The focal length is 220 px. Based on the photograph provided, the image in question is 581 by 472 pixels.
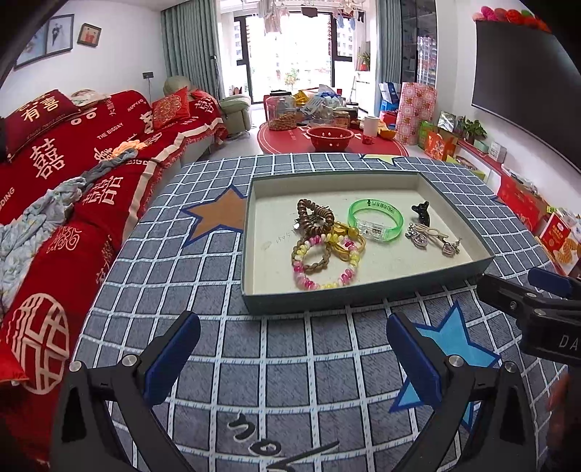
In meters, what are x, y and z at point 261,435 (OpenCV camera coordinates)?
(-0.023, 0.138, 0.121)

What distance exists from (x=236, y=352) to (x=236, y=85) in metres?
4.756

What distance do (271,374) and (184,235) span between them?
0.222 meters

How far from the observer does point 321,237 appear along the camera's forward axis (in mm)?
241

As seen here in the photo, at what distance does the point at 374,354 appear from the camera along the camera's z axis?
165 millimetres

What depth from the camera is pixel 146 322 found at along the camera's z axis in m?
0.191

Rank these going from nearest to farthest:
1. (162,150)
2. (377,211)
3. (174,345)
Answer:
(174,345), (377,211), (162,150)

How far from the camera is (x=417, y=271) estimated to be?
0.222 metres

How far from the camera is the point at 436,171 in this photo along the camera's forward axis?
41.8 cm

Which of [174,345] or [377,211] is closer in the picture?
[174,345]

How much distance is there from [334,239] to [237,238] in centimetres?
12.1

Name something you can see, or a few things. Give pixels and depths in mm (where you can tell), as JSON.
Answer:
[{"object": "brown coil hair tie", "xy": [315, 216]}, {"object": "red-covered sofa", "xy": [65, 174]}, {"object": "television", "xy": [527, 84]}, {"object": "pink-and-yellow bead bracelet", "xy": [325, 267]}, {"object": "red bowl", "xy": [329, 138]}, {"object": "shallow grey-green tray", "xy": [363, 292], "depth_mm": 186}]

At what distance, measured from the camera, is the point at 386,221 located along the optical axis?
11.20 inches

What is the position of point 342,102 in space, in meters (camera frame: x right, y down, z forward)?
(0.303, -0.892, 1.142)

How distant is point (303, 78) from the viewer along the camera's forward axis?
3.524 metres

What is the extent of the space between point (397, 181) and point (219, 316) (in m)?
0.336

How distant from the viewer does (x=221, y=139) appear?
2.075m

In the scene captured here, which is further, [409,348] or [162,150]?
[162,150]
